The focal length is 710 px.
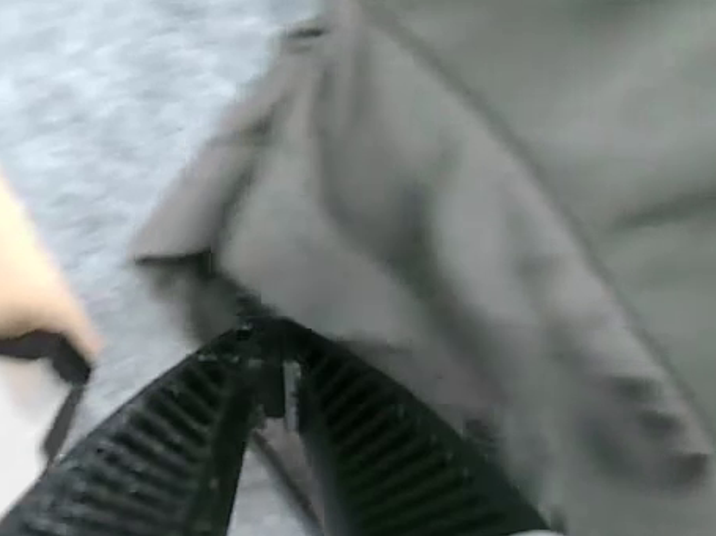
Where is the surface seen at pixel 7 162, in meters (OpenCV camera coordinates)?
(-0.070, -0.021, 0.139)

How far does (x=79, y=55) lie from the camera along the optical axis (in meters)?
0.125

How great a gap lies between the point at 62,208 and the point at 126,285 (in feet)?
0.067

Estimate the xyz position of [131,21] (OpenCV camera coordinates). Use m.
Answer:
(-0.039, -0.043, 0.121)

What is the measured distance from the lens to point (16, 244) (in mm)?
149

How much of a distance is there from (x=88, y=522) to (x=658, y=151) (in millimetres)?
96

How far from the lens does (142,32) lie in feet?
0.397

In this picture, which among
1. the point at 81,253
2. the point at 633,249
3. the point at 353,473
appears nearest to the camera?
the point at 353,473

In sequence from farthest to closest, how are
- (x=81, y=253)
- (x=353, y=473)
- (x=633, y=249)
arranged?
(x=81, y=253)
(x=633, y=249)
(x=353, y=473)

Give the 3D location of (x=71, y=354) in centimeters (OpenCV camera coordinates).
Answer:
(-6.4, 1.9, 15.8)

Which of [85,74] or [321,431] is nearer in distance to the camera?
[321,431]

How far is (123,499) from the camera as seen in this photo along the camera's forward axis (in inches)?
3.46

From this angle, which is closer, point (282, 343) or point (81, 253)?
point (282, 343)

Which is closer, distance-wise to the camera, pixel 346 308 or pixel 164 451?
pixel 164 451

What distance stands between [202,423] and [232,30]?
64 mm

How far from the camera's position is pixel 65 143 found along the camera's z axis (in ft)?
0.441

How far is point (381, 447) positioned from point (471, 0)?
6.7 centimetres

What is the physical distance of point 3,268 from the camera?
0.153 m

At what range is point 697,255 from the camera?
4.79 inches

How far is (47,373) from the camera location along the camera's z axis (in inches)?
6.11

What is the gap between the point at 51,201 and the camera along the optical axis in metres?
0.142

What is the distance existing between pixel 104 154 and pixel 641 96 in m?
0.095
